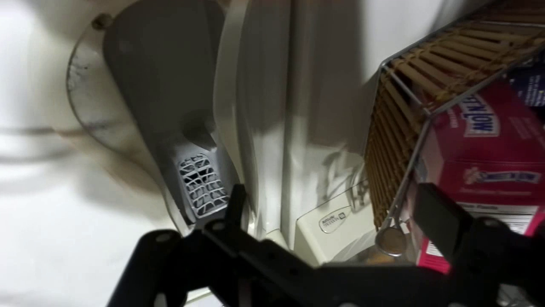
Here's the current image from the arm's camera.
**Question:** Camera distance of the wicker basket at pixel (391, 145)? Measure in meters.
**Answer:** Depth: 0.311 meters.

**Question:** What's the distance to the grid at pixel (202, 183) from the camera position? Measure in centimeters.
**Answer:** The depth is 27.5 centimeters.

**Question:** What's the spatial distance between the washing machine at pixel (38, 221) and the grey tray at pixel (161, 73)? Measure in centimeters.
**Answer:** Around 14.2 centimeters.

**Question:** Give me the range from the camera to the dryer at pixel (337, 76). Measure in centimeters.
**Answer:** It's about 29.0 centimeters away.

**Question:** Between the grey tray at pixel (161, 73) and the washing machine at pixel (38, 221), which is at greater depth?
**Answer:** My answer is the washing machine.

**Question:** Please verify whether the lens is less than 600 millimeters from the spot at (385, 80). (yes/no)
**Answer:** yes

